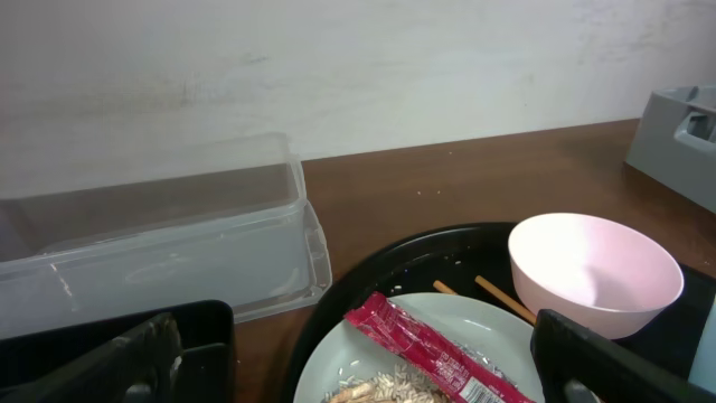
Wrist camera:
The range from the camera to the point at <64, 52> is 49.3 centimeters.
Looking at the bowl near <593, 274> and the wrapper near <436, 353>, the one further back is the bowl.
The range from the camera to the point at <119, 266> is 27.1 centimeters.
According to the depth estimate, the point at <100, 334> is 27.3 centimeters from the camera.
